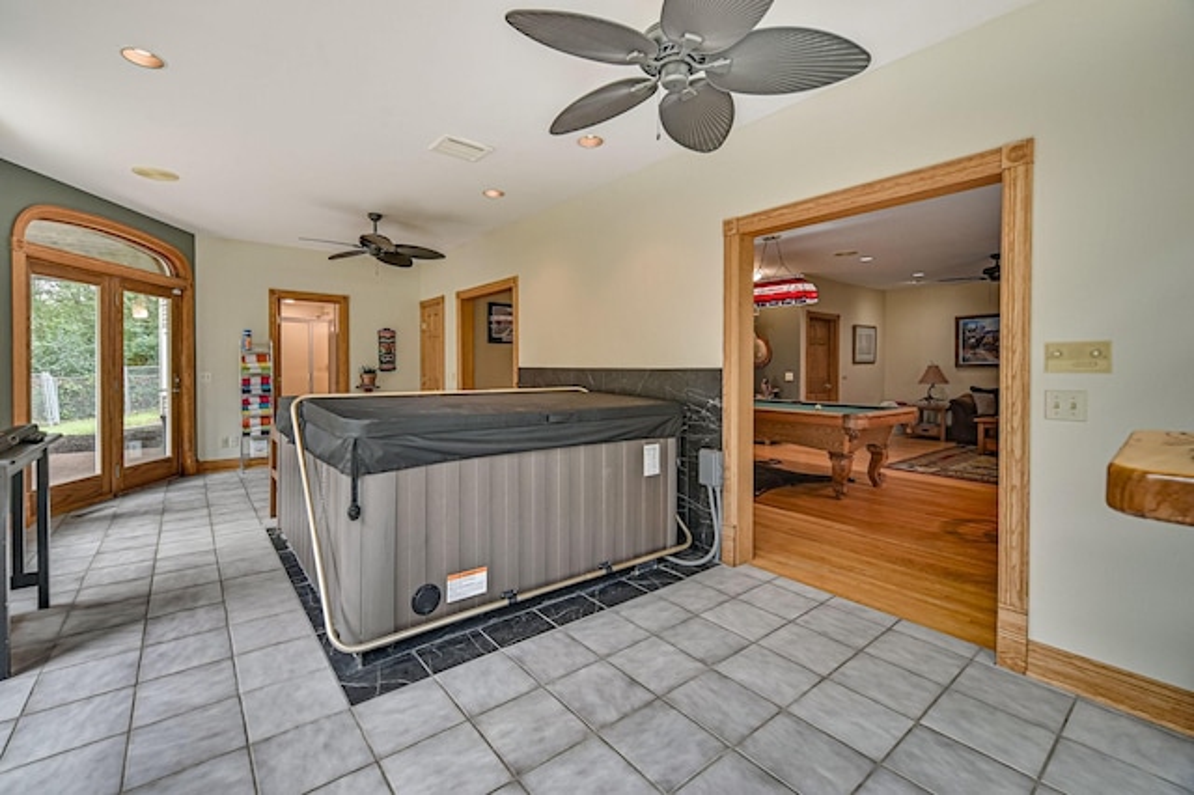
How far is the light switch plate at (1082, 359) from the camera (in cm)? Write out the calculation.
Edges: (1043, 357), (1112, 357)
Real size ≈ 26.3 cm
Size in pixels = 1112 - 1043 = 69 px
Focal length ≈ 540 px
Depth = focal length * real size / size in pixels = 540 * 26.3 / 69 = 205.8 cm
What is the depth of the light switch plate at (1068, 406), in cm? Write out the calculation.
Edges: (1044, 406), (1087, 406)
Real size ≈ 17.0 cm
Size in pixels = 1087 - 1044 = 43 px
Depth = focal length * real size / size in pixels = 540 * 17.0 / 43 = 213.5 cm
